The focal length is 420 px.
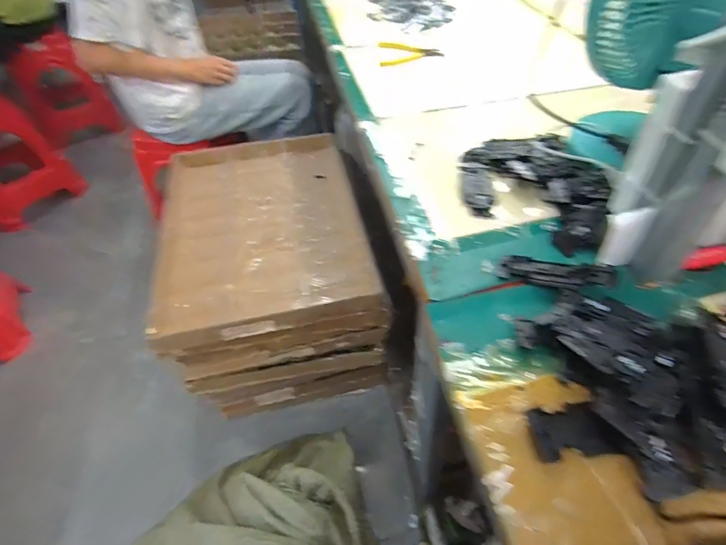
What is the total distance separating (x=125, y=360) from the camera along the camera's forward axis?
1.282 metres

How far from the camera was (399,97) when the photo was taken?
794 mm

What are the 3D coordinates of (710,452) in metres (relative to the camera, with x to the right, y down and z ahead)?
(0.275, 0.142, 0.313)

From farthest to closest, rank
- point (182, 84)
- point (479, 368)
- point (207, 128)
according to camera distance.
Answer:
point (207, 128) > point (182, 84) > point (479, 368)

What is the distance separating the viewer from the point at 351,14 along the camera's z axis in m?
1.078

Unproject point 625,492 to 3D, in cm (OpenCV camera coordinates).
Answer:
(20.5, 17.1, 31.4)

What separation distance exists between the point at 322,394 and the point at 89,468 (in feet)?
2.000

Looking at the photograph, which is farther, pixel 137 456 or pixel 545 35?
pixel 137 456

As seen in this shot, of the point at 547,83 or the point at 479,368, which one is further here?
the point at 547,83

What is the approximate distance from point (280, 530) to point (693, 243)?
0.766 meters

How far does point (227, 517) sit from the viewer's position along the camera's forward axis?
83.7 cm

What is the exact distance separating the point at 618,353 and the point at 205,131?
1.342m

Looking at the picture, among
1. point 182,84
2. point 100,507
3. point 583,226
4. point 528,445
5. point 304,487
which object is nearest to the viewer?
point 528,445

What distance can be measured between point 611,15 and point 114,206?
210.4 centimetres

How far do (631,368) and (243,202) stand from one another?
1.012 metres

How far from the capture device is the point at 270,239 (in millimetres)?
1010

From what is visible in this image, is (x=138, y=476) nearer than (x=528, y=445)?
No

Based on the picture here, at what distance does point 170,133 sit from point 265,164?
0.352 m

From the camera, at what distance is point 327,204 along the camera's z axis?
3.630 feet

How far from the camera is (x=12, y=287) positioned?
1414 mm

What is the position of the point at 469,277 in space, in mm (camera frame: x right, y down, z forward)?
(124, 5, 479)

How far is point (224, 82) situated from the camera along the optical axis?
1.307 metres

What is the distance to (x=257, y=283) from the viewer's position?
35.00 inches
